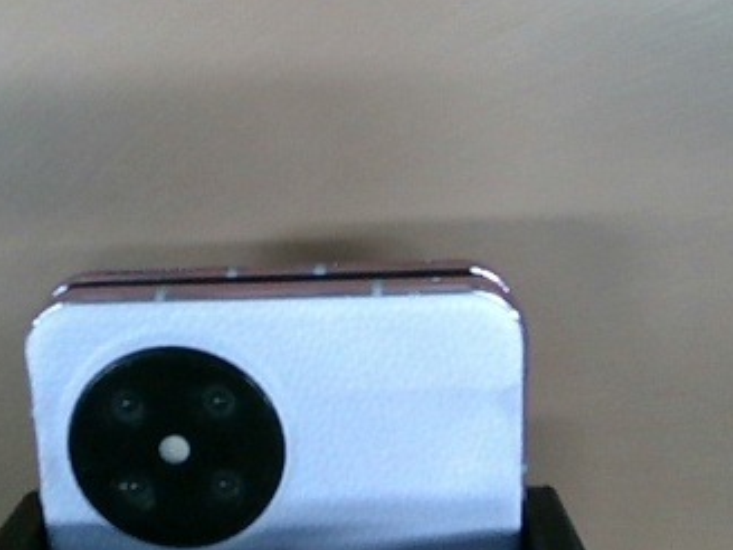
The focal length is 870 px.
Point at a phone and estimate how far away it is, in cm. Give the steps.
Pixel: (282, 450)
Edge pixels: (41, 496), (521, 496)
Apparent size = 521 - 41 = 480 px
Physical size ~ 7.4 cm
Depth = focal length * physical size / apparent size = 870 * 7.4 / 480 = 13.4 cm
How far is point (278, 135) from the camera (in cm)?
17.8
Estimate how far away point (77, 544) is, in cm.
13.3
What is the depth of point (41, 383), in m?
0.130
